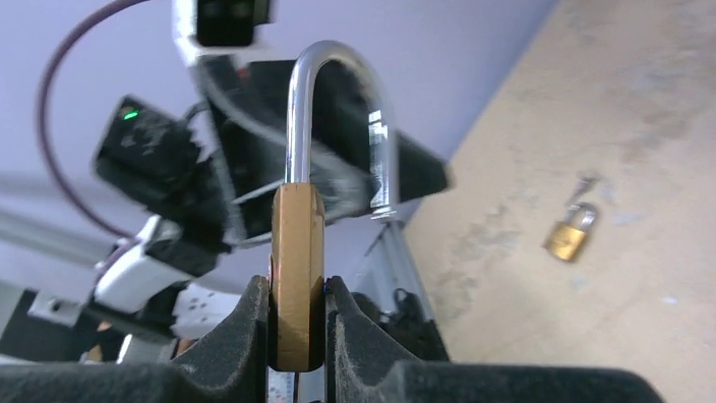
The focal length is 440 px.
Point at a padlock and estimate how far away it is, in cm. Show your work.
Pixel: (569, 235)
Endpoints: (556, 257), (587, 203)
Size in the image = √((587 - 556)² + (257 - 203)²) = 62 px
True size ≈ 6.0 cm
Depth = focal length × true size / size in the image = 440 × 6.0 / 62 = 42.6 cm
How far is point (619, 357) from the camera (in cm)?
35.4
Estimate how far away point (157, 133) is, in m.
0.289
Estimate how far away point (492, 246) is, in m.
0.545
